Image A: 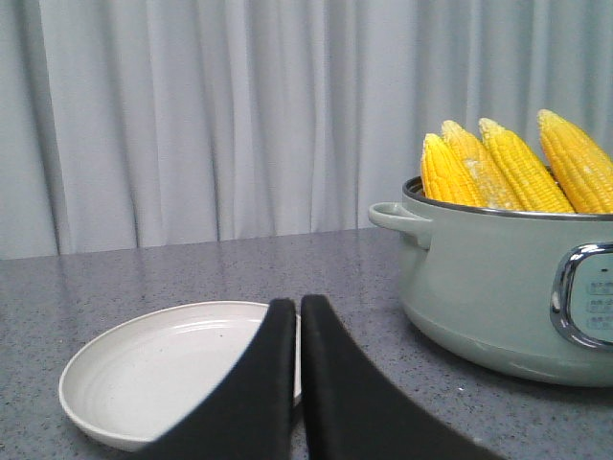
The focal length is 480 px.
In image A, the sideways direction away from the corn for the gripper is left.
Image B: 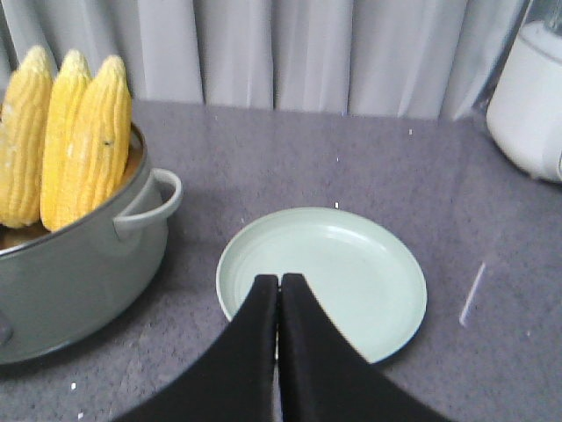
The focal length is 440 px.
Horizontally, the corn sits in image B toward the left.
